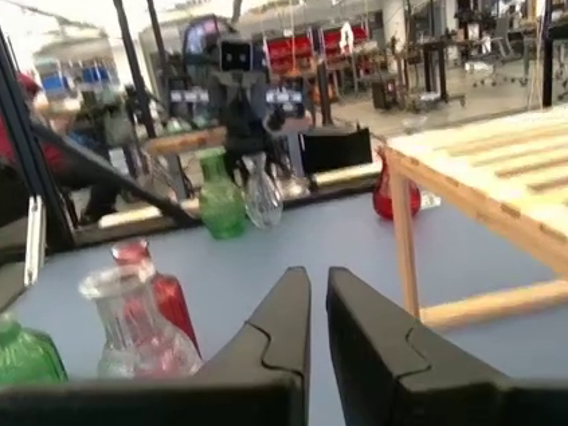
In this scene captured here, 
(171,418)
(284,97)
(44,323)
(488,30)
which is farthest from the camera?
(488,30)

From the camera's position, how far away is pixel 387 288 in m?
0.461

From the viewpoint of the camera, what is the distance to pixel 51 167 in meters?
0.723

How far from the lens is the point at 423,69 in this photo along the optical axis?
480.6 centimetres

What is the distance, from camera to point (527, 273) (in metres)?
0.441

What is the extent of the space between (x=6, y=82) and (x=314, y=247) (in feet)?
1.721

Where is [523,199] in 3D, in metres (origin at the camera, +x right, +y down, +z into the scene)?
(0.105, -0.006, 0.193)

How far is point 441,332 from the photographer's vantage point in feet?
1.241

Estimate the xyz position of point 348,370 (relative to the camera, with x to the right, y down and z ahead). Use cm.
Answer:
(1.2, 3.0, 8.4)

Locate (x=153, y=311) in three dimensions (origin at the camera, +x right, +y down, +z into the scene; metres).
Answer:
(-0.084, 0.063, 0.278)

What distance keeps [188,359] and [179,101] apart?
0.394 m

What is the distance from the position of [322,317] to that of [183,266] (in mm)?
254

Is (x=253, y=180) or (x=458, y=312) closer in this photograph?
(x=458, y=312)

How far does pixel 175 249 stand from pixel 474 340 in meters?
0.454

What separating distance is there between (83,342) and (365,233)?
0.376 meters

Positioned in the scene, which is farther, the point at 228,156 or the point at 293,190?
the point at 293,190

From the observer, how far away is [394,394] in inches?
2.45

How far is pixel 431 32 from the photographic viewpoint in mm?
4716

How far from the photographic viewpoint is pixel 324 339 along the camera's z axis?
0.396 metres

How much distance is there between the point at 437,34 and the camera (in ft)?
15.469

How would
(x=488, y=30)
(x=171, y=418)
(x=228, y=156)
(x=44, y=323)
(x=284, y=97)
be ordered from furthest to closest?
(x=488, y=30) > (x=228, y=156) > (x=284, y=97) > (x=44, y=323) > (x=171, y=418)

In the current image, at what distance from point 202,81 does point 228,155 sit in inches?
5.55

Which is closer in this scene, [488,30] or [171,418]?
[171,418]
